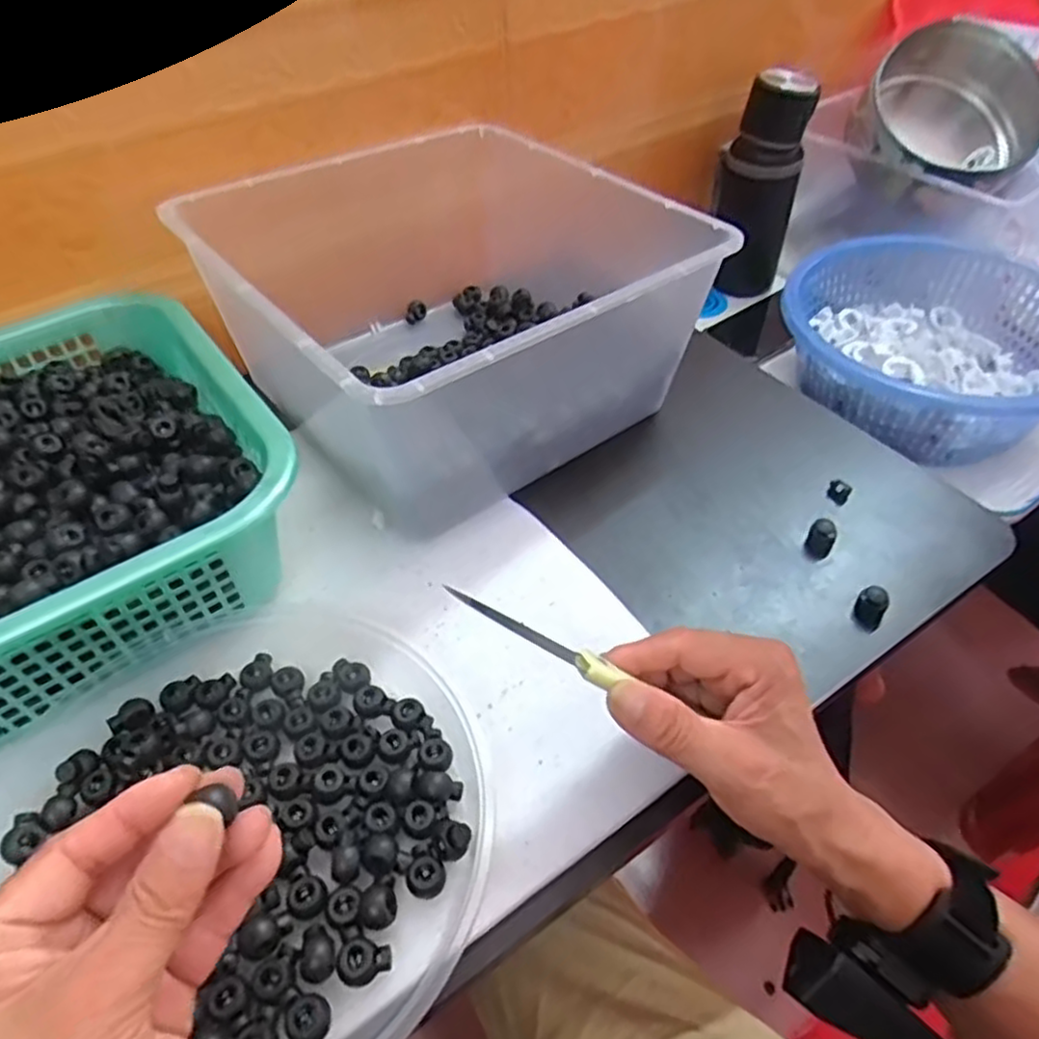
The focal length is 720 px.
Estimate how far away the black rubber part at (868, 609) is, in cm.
43.8
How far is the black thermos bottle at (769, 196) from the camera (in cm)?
79.3
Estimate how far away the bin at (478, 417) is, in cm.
54.8
